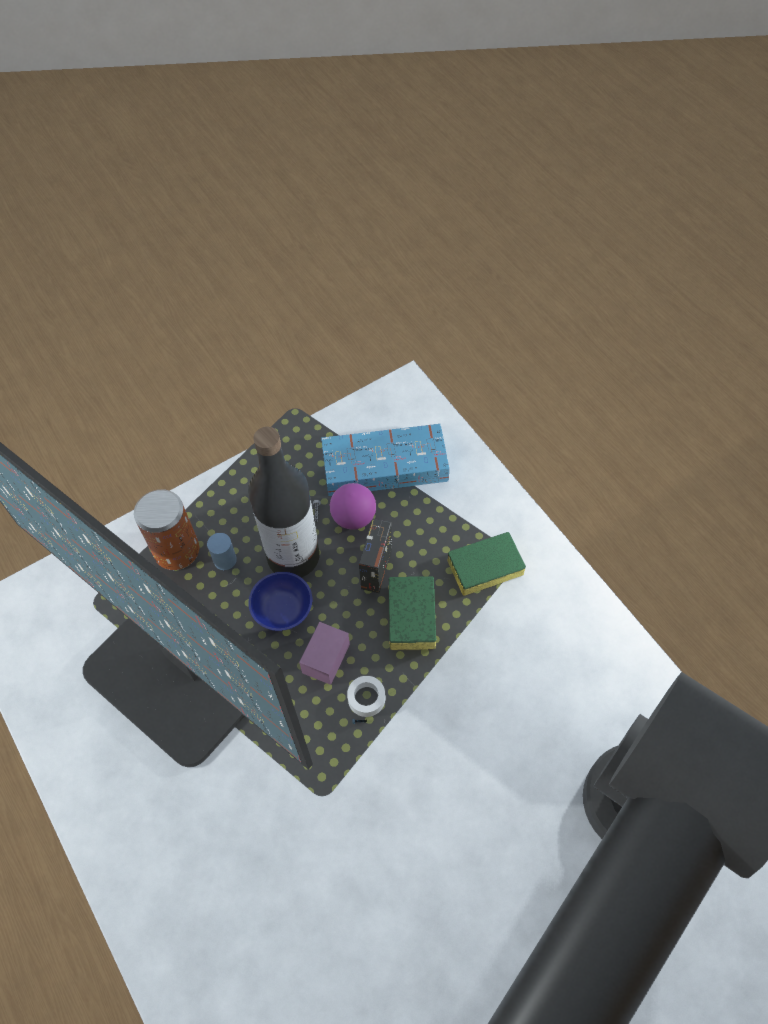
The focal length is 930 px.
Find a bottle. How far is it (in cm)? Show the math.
Position in the image: (282, 508)
Edges: (252, 507), (309, 497)
Apparent size = √((309 - 252)² + (507 - 497)²) = 58 px
Real size ≈ 7.2 cm
Depth = focal length · real size / apparent size = 930 · 7.2 / 58 = 115.4 cm
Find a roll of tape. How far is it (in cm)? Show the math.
Position in the image: (361, 684)
Edges: (366, 676), (366, 716)
Apparent size = 716 - 676 = 40 px
Real size ≈ 5.2 cm
Depth = focal length · real size / apparent size = 930 · 5.2 / 40 = 120.9 cm
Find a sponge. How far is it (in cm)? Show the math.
Position in the image: (486, 563)
Edges: (454, 574), (518, 552)
Apparent size = √((518 - 454)² + (574 - 552)²) = 68 px
Real size ≈ 9.7 cm
Depth = focal length · real size / apparent size = 930 · 9.7 / 68 = 132.7 cm
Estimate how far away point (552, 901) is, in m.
1.100
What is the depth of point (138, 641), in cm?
126.2
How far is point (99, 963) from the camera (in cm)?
191.3
